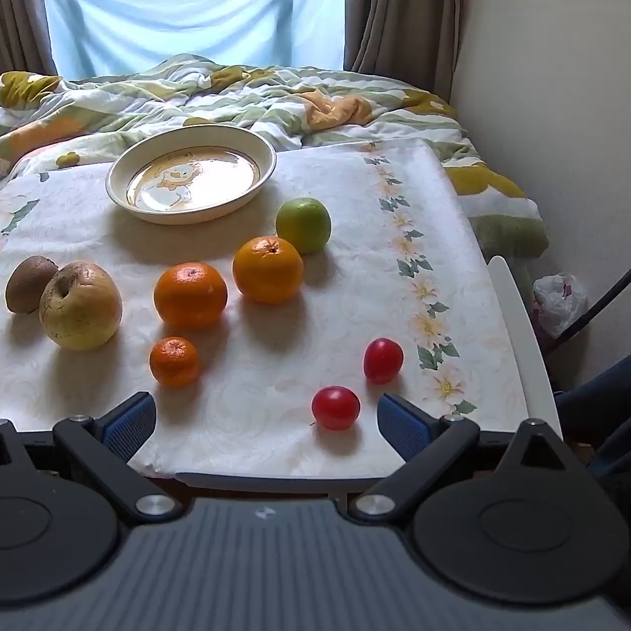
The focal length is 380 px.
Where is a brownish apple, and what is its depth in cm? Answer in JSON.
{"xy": [81, 301], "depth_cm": 25.3}
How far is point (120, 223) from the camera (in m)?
0.389
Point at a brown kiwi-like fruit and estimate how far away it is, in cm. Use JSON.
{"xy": [26, 286], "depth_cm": 29.5}
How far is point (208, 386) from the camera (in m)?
0.272
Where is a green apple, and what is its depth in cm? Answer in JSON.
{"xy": [301, 220], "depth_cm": 32.7}
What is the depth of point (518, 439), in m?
0.069
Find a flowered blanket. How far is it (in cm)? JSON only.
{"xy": [31, 123], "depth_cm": 83.4}
